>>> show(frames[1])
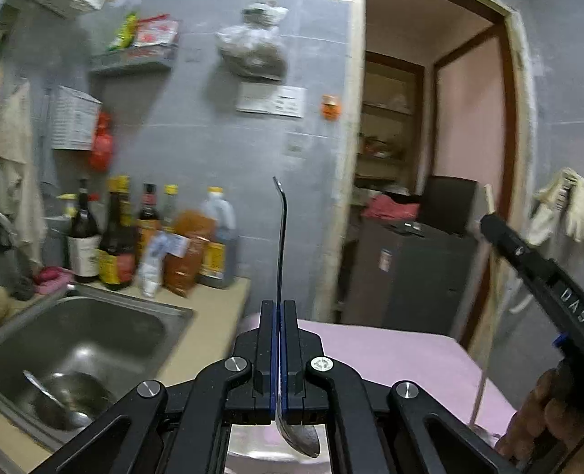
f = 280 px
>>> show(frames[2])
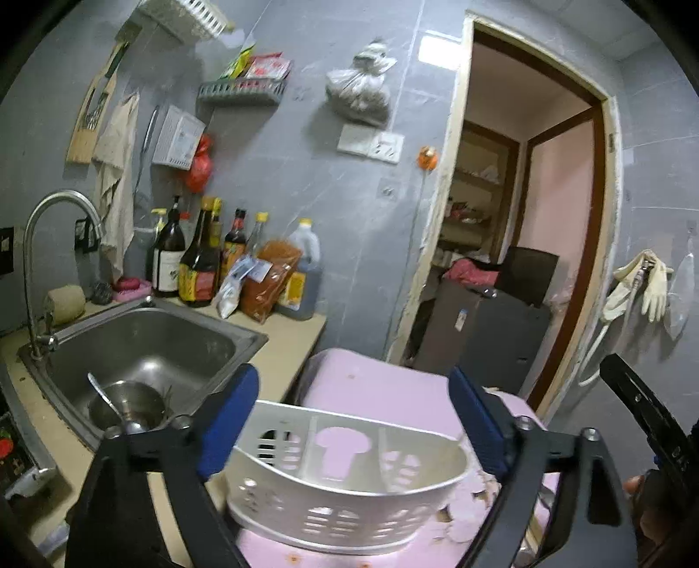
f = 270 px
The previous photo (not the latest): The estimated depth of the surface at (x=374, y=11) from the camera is 1.48 m.
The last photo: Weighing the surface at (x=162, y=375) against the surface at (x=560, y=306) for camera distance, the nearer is the surface at (x=162, y=375).
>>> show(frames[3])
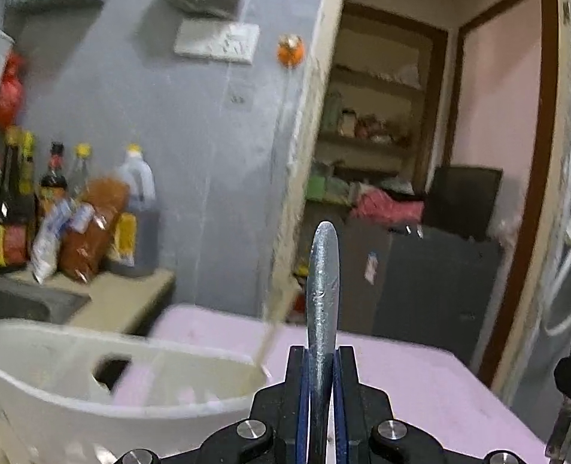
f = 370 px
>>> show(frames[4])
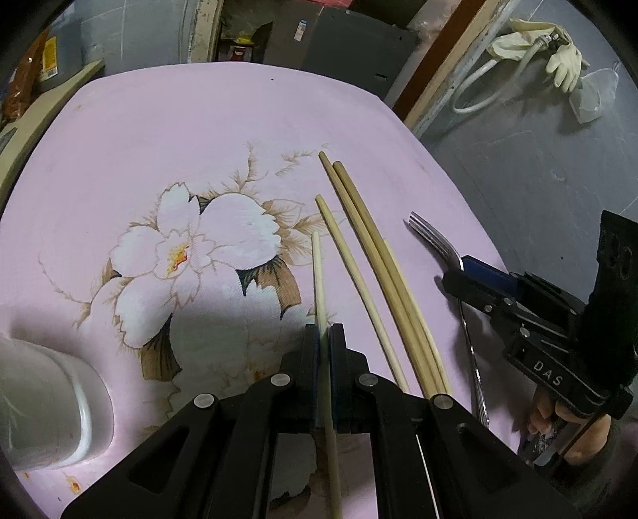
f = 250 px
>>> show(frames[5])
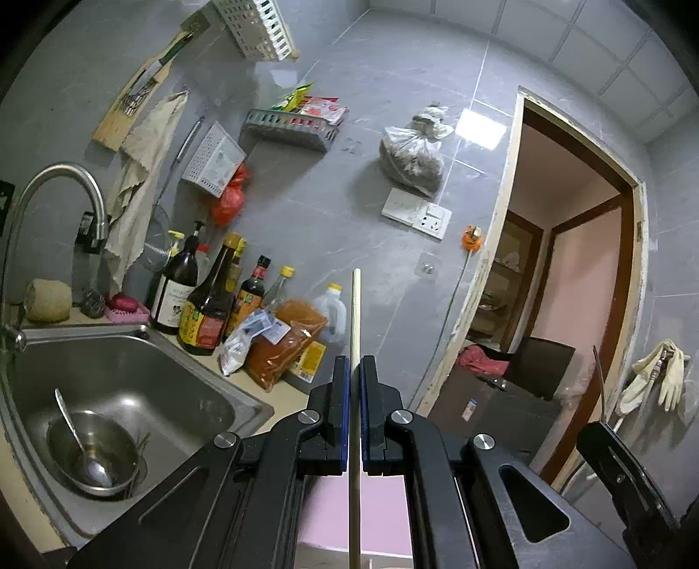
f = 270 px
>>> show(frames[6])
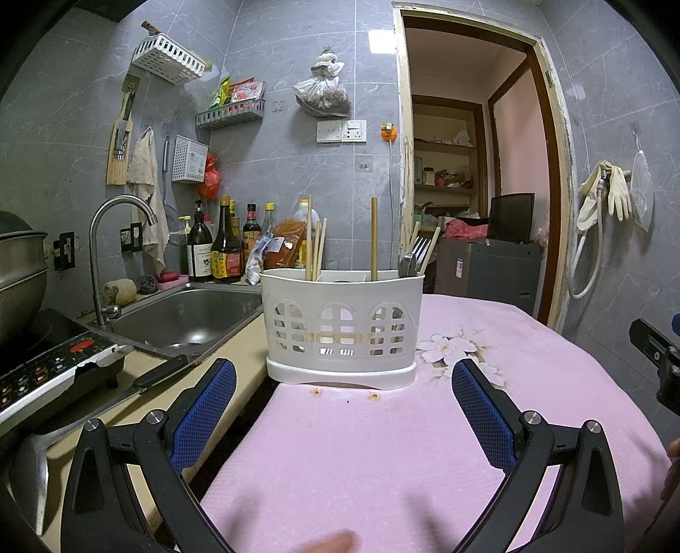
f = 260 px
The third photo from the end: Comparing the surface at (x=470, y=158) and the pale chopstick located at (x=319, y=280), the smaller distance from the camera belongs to the pale chopstick located at (x=319, y=280).
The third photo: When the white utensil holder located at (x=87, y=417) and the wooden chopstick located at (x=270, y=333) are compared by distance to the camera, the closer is the white utensil holder.
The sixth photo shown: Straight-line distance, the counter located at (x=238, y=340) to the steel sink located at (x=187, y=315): 0.40 m.
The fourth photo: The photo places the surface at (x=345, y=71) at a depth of 0.77 m.
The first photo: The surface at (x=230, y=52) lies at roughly 0.56 m from the camera.
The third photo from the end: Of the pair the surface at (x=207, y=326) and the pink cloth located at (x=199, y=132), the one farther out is the pink cloth located at (x=199, y=132).
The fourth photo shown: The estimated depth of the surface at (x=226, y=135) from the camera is 0.16 m.
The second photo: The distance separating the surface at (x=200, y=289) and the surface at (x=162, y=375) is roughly 0.23 m.
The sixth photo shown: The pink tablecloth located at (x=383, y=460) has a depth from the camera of 0.18 m.
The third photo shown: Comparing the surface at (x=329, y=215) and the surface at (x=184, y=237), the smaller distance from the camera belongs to the surface at (x=184, y=237).
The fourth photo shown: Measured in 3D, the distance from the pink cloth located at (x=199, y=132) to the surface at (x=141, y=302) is 0.14 m.
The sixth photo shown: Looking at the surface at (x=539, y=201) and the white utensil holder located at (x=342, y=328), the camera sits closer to the white utensil holder located at (x=342, y=328).
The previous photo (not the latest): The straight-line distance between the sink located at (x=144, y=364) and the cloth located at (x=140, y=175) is 0.37 m.
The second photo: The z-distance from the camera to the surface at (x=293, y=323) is 0.66 m.
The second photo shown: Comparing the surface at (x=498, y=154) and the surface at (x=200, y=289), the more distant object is the surface at (x=498, y=154).
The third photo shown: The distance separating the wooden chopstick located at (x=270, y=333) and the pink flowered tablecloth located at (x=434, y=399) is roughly 0.25 m.
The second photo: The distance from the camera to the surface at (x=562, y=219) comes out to 1.11 m.
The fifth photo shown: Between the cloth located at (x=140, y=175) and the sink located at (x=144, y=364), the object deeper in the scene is the sink.
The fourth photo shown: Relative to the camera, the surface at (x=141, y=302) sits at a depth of 0.10 m.
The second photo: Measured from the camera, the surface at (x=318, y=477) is 0.22 m away.
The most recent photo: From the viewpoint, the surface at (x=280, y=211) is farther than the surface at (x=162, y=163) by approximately 0.26 m.
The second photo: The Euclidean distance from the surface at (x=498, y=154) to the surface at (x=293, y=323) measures 2.15 m.
